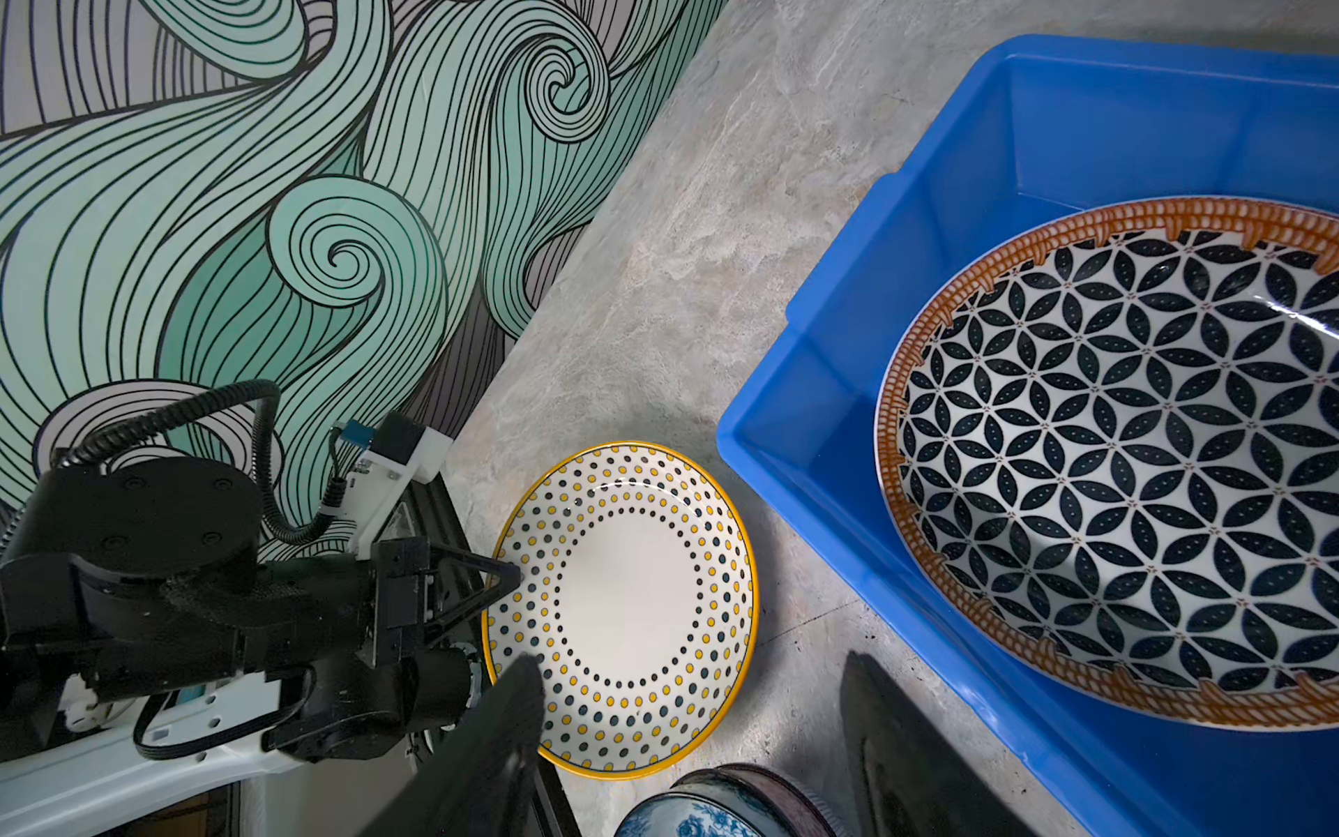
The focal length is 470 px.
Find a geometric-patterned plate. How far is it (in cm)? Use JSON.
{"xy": [1109, 423], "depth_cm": 22.4}
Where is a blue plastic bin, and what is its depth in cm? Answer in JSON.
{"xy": [1071, 126], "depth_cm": 23.4}
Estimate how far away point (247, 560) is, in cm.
21.4
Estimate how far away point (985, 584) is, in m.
0.221
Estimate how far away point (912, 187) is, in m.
0.240
